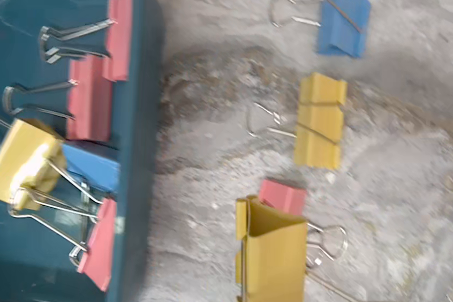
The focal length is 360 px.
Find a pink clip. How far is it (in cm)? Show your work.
Location: (97, 259)
Opposite edges: (92, 279), (110, 199)
Size in the image = sqrt((110 - 92)^2 + (279 - 199)^2) = 82 px
Actual size: about 5.0 cm
Depth = focal length * actual size / size in the image = 360 * 5.0 / 82 = 22.0 cm
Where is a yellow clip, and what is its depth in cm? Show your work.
Location: (29, 148)
Opposite edges: (8, 203), (47, 125)
Size in the image = sqrt((47 - 8)^2 + (203 - 125)^2) = 87 px
Actual size: about 5.2 cm
Depth = focal length * actual size / size in the image = 360 * 5.2 / 87 = 21.5 cm
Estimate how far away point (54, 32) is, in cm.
25.1
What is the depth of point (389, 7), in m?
0.22
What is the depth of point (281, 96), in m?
0.23
